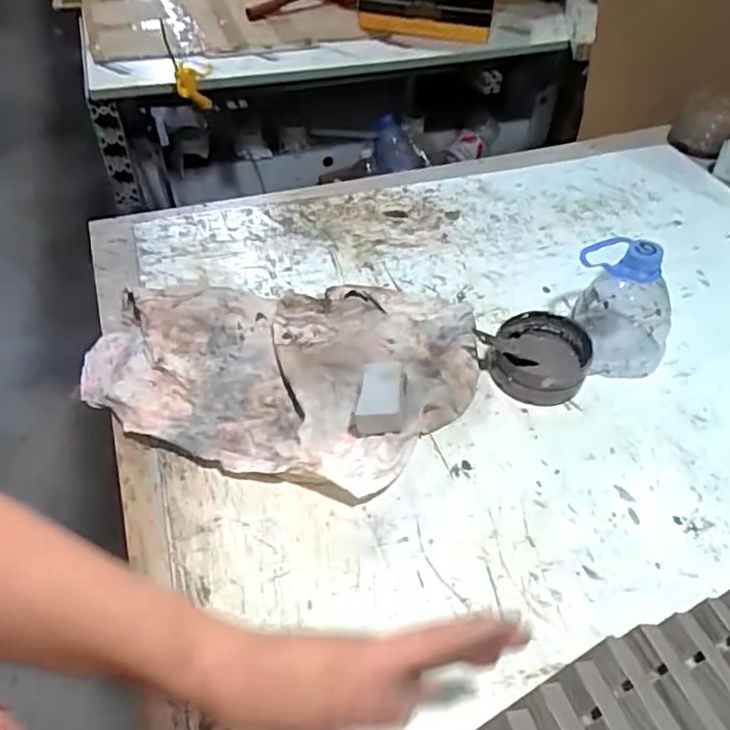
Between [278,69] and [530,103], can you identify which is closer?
[278,69]

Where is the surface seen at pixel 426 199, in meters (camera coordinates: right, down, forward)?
(0.086, -0.232, 0.862)

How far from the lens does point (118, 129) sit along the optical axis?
1.358 metres

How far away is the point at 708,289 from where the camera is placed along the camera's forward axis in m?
0.729

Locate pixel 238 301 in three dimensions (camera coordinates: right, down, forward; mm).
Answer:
(-132, -66, 644)

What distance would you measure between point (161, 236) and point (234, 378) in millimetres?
302

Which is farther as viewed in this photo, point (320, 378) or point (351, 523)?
point (320, 378)

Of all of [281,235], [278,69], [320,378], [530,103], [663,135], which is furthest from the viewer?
[530,103]

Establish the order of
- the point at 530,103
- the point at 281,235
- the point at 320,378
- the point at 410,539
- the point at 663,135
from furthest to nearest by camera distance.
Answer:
the point at 530,103
the point at 663,135
the point at 281,235
the point at 320,378
the point at 410,539

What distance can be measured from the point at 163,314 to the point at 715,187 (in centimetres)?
79.1

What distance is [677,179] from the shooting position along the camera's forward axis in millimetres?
905

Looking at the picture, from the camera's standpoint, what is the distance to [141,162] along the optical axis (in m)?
1.692

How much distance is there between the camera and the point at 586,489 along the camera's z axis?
0.533m

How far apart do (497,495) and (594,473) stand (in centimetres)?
9.5

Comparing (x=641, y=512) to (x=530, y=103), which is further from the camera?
(x=530, y=103)

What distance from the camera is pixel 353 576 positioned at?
0.470m

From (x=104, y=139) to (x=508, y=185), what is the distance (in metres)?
0.959

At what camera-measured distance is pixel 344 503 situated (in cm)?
51.9

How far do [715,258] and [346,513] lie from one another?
22.94 inches

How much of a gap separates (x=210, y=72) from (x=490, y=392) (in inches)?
44.92

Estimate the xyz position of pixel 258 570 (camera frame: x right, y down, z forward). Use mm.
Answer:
(-81, 157, 472)

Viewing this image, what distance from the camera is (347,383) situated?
23.83 inches

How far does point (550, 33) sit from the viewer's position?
1.444 m
